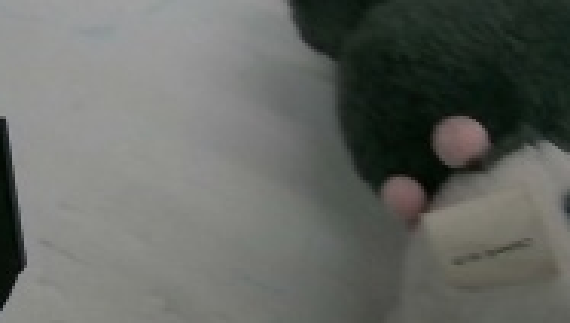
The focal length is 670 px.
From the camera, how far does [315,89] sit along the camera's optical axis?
0.194 metres

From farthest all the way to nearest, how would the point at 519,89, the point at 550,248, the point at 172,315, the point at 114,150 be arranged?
the point at 114,150 → the point at 172,315 → the point at 519,89 → the point at 550,248

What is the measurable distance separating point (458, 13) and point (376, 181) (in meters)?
0.040

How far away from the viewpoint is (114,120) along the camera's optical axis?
0.630ft

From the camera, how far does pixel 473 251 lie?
11.2cm

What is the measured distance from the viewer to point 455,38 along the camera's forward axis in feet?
0.445

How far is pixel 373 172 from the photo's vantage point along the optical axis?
0.146 meters

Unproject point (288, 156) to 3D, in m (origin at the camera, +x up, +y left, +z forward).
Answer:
(0.002, -0.001, 0.184)

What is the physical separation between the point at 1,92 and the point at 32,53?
0.053ft

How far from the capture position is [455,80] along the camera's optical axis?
132 millimetres

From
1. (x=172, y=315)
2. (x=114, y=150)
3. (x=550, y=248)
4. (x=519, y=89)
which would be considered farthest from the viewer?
(x=114, y=150)

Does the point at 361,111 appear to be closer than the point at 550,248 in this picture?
No

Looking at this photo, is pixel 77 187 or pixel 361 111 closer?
pixel 361 111

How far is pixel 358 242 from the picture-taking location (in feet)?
0.564

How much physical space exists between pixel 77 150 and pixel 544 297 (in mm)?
130

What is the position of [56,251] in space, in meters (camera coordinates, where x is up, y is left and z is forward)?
(-0.023, 0.060, 0.174)

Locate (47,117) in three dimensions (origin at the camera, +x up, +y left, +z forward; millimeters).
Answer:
(13, 70, 193)

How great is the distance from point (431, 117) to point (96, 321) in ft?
0.313

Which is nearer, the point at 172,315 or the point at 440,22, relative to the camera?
the point at 440,22

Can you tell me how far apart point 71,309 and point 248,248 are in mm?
47

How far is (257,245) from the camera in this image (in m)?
0.172

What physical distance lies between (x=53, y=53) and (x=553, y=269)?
0.159 meters

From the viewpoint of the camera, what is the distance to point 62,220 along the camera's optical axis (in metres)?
0.178
